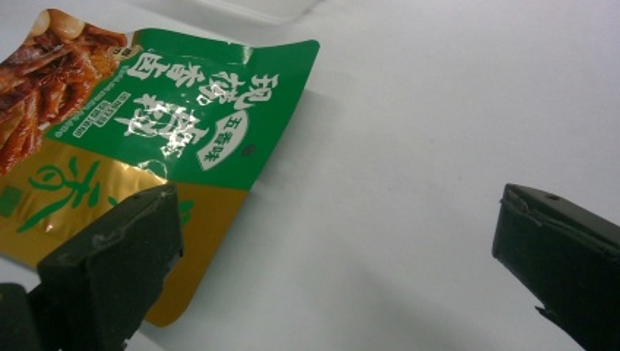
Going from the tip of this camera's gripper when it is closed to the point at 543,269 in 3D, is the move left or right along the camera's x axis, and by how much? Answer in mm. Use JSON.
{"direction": "right", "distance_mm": 45}

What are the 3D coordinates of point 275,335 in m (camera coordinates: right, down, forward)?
(-0.014, 0.068, 0.134)

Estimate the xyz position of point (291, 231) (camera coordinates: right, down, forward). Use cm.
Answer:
(-0.9, 2.9, 16.0)

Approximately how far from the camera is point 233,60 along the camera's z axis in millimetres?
210

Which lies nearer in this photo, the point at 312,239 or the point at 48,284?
the point at 48,284

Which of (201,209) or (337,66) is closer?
(201,209)

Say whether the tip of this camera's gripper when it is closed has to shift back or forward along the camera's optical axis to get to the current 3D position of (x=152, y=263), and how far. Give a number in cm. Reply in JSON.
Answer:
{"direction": "back", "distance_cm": 4.0}

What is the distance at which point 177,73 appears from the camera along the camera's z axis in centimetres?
20.2

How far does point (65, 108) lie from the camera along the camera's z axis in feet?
0.624

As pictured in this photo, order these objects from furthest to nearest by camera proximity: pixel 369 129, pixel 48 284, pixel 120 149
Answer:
pixel 369 129
pixel 120 149
pixel 48 284

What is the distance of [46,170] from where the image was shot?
0.170 metres

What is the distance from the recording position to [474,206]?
165 mm

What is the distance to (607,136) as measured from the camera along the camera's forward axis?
188 mm

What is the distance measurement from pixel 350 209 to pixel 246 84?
101 millimetres

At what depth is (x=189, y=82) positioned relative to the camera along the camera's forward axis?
0.198 metres

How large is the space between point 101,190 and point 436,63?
22.8 centimetres

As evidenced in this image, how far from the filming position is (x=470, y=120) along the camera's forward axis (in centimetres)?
19.9

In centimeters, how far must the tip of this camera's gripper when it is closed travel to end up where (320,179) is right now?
6.5

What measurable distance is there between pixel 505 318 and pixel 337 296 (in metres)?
0.073

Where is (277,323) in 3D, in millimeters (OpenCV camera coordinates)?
(-14, 64, 136)

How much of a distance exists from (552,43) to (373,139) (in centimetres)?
17.2

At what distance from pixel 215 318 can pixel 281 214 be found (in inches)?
2.23

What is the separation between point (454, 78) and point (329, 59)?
3.50 inches

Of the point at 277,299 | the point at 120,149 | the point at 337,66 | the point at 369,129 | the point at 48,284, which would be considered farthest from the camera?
the point at 337,66

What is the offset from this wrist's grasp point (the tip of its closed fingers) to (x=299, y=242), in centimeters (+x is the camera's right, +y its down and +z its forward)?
(-1.4, 2.6, 4.4)

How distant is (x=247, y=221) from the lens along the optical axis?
16.4cm

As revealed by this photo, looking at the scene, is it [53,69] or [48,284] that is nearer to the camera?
[48,284]
